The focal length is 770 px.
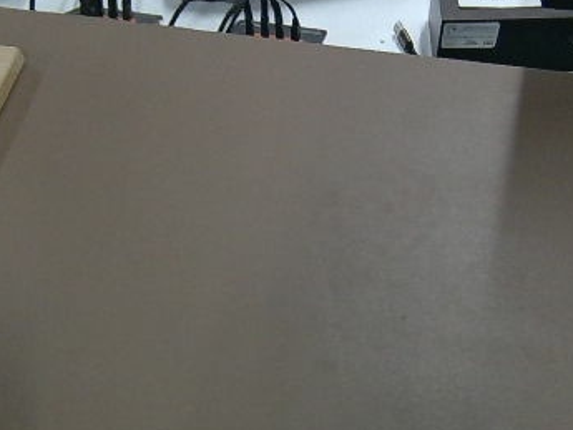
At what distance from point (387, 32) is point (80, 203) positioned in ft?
1.239

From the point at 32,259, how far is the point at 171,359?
0.425ft

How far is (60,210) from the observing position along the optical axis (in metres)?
0.559

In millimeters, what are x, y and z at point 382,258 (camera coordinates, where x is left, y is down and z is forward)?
(-65, 29, 519)

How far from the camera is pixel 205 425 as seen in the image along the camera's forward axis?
461mm

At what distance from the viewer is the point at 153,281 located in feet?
1.709

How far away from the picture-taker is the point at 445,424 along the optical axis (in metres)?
0.452

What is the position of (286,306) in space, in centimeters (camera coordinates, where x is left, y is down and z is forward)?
(0.0, 6.0, 50.4)

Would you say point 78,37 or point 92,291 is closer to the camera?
point 92,291

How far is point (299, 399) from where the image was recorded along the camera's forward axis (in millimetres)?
467

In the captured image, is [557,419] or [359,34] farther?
[359,34]

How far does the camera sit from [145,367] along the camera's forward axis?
1.594 feet

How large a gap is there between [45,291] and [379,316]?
0.225 m

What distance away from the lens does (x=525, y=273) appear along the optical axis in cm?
50.6

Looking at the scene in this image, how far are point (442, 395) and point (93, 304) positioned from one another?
0.235 meters

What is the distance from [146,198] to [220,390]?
16.1cm

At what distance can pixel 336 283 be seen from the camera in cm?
51.1

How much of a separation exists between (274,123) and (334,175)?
68 mm

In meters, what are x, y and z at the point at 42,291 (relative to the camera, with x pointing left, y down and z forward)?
(0.165, 0.052, 0.522)

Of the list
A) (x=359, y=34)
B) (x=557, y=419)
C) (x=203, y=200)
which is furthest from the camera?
(x=359, y=34)

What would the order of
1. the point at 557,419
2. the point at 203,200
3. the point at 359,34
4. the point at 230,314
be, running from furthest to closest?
the point at 359,34, the point at 203,200, the point at 230,314, the point at 557,419

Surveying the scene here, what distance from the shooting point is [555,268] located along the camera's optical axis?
1.662 feet

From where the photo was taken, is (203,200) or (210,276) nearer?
(210,276)
